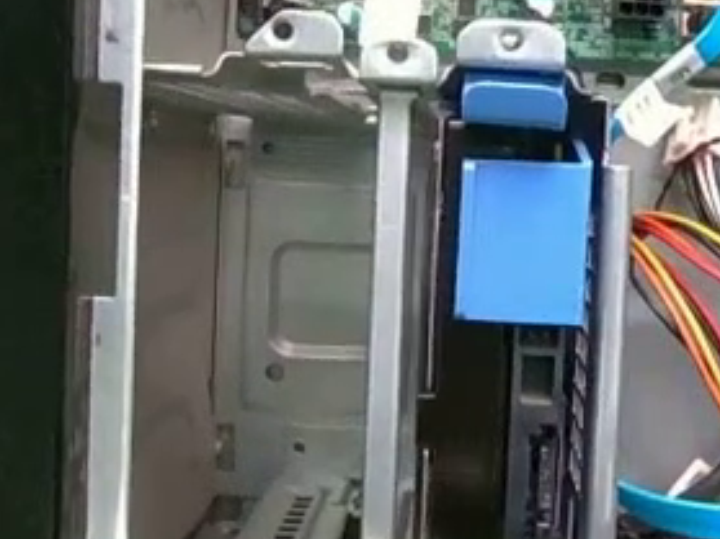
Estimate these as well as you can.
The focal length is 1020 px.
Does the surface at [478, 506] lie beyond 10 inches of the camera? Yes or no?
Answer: No
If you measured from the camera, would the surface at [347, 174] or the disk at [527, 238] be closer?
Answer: disk at [527, 238]
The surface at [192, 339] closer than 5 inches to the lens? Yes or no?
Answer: No
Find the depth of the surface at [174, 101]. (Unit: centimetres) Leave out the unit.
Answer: 25.1
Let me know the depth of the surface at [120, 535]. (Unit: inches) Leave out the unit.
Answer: 6.5
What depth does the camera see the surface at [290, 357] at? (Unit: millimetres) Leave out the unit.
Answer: 327
